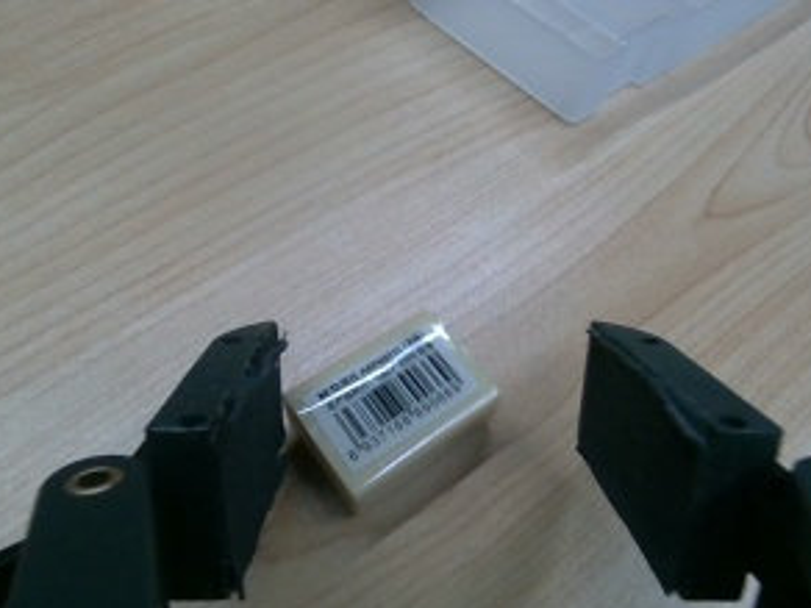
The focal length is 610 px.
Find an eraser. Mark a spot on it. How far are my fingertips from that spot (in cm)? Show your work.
Where the fingertips would meet: at (426, 373), depth ≈ 11.4 cm
Eraser: at (390, 409), depth ≈ 10.3 cm
Forward = object depth - fingertip depth = 10.3 - 11.4 = -1.1 cm
Right of the fingertips ≈ -0.7 cm
Down from the fingertips ≈ 0.5 cm
Total distance = √(forward² + right² + down²) = √((-1.1)² + (-0.7)² + 0.5²) = 1.4 cm
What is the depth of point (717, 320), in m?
0.132
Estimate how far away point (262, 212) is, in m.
0.141
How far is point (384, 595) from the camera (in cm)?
10.0
